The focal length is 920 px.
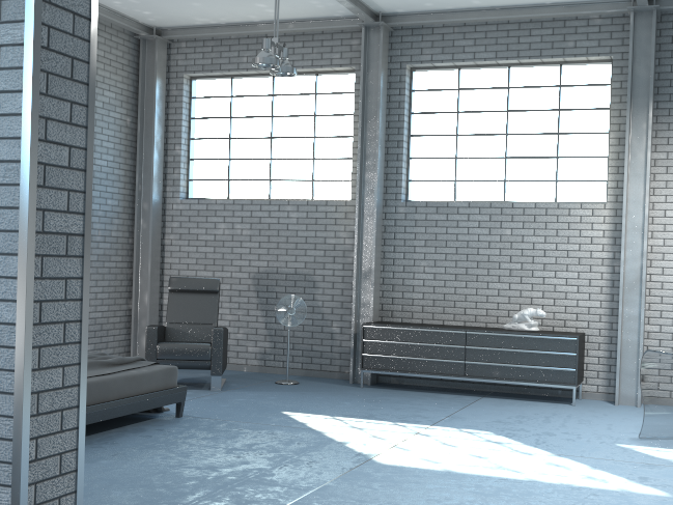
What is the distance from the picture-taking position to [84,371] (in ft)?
10.3

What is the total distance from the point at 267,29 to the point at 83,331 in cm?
791

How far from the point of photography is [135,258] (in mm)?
11004

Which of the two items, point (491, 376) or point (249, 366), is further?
point (249, 366)

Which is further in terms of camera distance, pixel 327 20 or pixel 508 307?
pixel 327 20

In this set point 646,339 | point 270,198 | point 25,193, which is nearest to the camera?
point 25,193

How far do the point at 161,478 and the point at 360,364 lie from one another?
440cm

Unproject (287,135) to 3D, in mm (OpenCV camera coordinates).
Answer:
(-567, -1370, 10844)

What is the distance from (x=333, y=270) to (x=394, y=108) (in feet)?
6.30

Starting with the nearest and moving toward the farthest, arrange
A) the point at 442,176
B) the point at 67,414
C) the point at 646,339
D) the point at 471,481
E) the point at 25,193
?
the point at 25,193
the point at 67,414
the point at 471,481
the point at 646,339
the point at 442,176

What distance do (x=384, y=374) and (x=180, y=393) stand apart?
3.20m

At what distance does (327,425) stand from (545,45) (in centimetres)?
473

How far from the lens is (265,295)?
35.1 ft

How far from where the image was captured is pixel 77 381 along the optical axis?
3103 millimetres

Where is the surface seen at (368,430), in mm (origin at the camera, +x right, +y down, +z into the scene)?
(253, 1399, 7169)

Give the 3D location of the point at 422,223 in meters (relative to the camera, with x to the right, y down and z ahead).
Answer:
(0.94, -0.31, 9.99)

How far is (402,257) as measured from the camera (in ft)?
33.0

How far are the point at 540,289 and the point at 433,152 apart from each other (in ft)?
6.37

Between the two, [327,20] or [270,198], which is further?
[270,198]

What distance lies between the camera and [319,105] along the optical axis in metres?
10.7

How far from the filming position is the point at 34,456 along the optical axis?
2.92m

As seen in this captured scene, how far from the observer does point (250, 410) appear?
800 cm

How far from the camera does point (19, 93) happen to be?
9.48 feet
